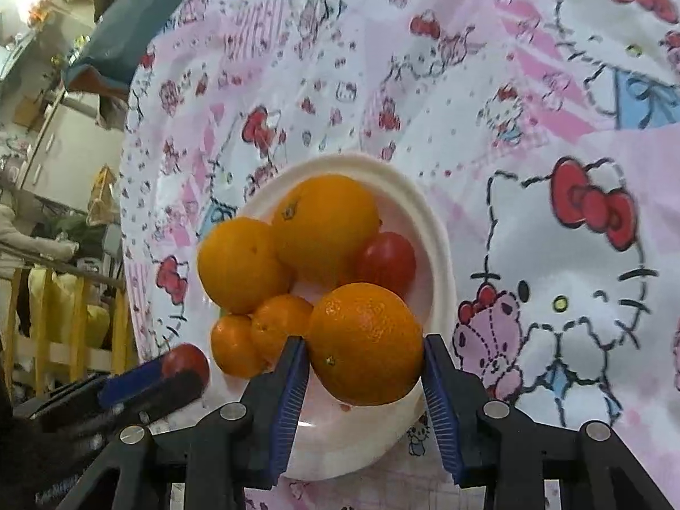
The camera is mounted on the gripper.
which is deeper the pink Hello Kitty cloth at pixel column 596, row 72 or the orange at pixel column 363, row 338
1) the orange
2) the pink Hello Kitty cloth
2
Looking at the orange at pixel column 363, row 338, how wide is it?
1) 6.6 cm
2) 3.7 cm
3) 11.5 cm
2
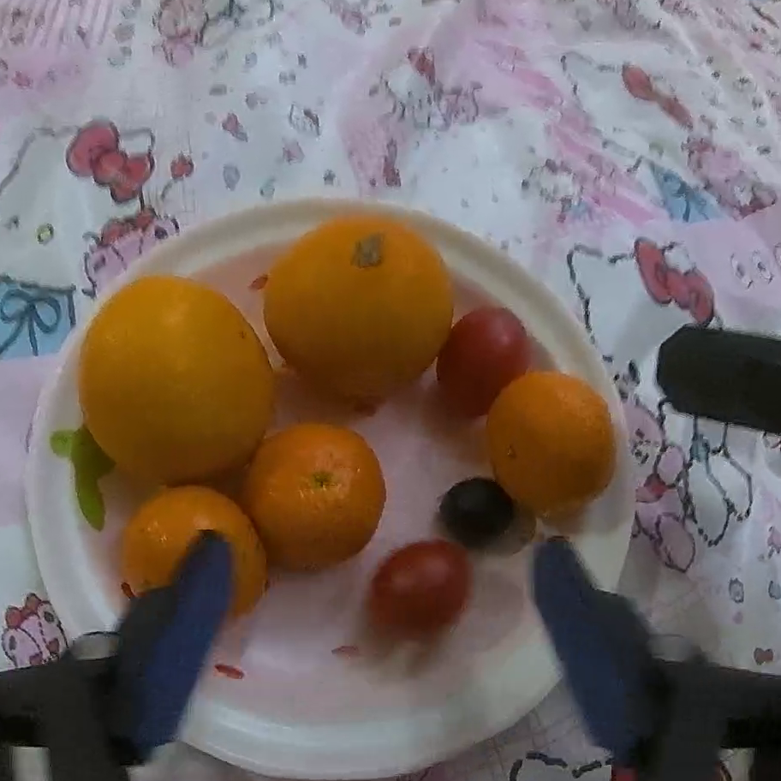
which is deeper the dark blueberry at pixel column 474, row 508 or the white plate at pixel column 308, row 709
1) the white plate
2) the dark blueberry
2
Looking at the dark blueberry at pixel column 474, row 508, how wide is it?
2.2 cm
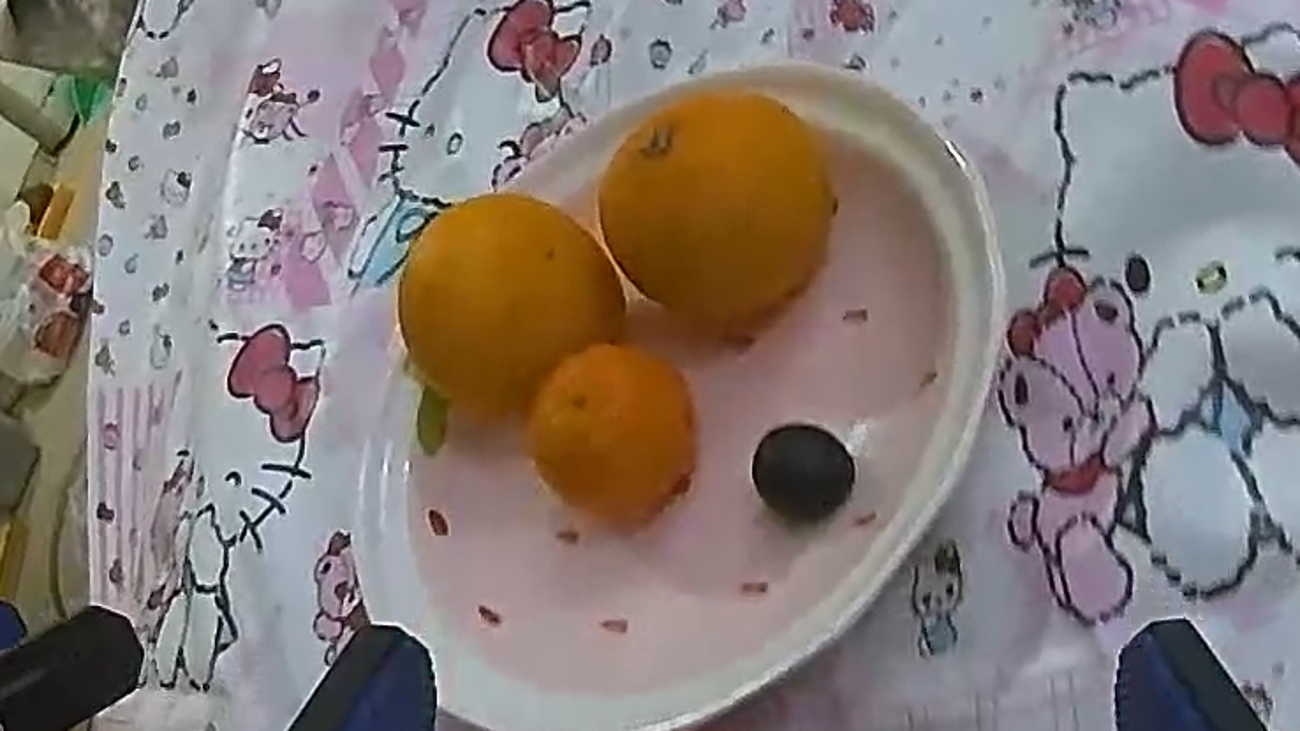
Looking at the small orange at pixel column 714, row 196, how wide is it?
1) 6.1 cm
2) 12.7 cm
1
